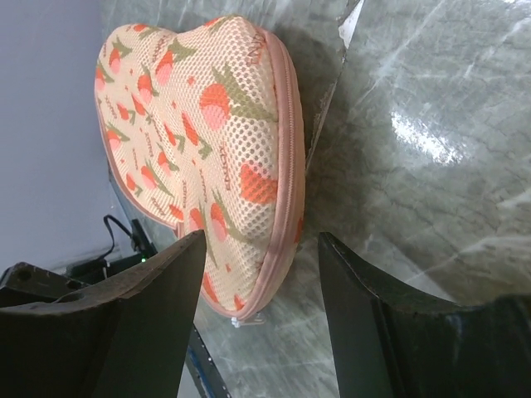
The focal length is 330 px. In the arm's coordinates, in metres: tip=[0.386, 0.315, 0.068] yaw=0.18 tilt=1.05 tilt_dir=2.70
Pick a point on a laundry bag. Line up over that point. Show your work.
Laundry bag: pixel (200, 114)
Spot straight below the gripper: (260, 237)
Error right in the picture ~ -0.053 m
Error up in the picture ~ 0.051 m
Picture right, in the arm's axes = (cos(yaw), sin(yaw)) = (cos(0.18), sin(0.18)) = (0.984, 0.179)
Picture up, in the arm's axes = (-sin(yaw), cos(yaw)) = (-0.179, 0.984)
Move = error right * picture right + error up * picture up = -0.053 * (0.984, 0.179) + 0.051 * (-0.179, 0.984) = (-0.061, 0.041) m
New position = tip + move = (0.386, 0.315) + (-0.061, 0.041) = (0.325, 0.356) m
Distance to move = sqrt((-0.061)**2 + 0.041**2) = 0.073 m
Already lined up (within 0.02 m)? 0.073 >= 0.02, so no
